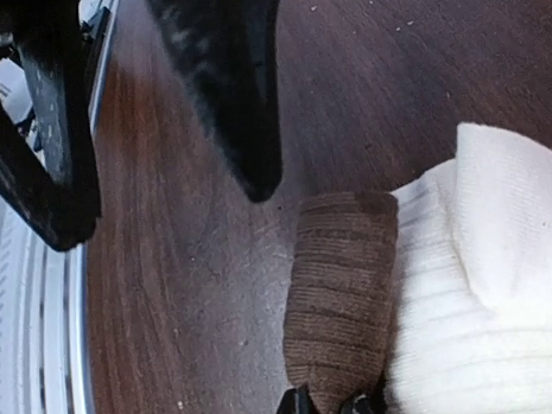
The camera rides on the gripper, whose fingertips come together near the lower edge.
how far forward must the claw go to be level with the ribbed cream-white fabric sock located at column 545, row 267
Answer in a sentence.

In the gripper's forward direction, the gap from the tips to the ribbed cream-white fabric sock located at column 545, row 267 measures 0.7 cm.

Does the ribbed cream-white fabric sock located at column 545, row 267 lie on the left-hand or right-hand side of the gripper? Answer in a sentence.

Relative to the end effector, the ribbed cream-white fabric sock located at column 545, row 267 falls on the right.

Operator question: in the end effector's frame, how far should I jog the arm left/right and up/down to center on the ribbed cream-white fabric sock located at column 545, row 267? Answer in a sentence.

The sideways and vertical offset from the gripper's axis to the ribbed cream-white fabric sock located at column 545, row 267 is 5.2 cm right and 3.7 cm up.

